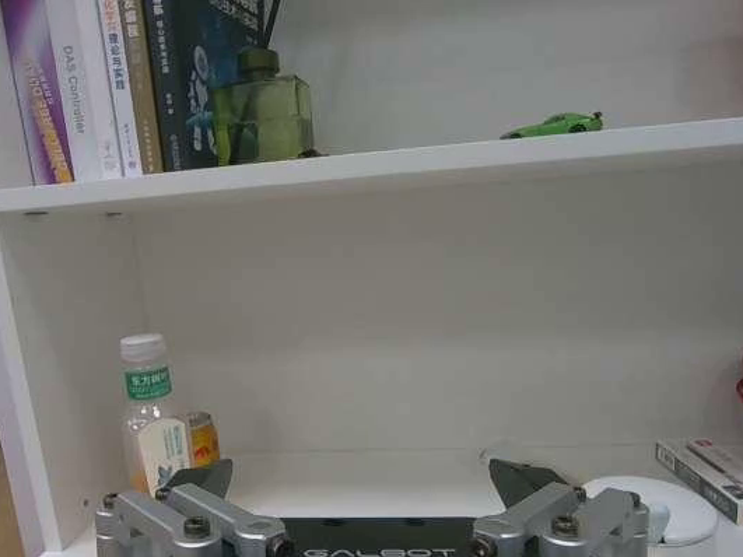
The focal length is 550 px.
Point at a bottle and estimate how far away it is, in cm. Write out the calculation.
Location: (262, 112)
Edge pixels: (213, 109), (309, 99)
Span in pixels = sqrt((309 - 213)**2 + (109 - 99)**2) = 97 px
Physical span ~ 9.5 cm
Depth = focal length * physical span / span in pixels = 550 * 9.5 / 97 = 53.9 cm
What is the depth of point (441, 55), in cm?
60.9
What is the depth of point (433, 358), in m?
0.683
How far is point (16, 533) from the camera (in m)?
2.070
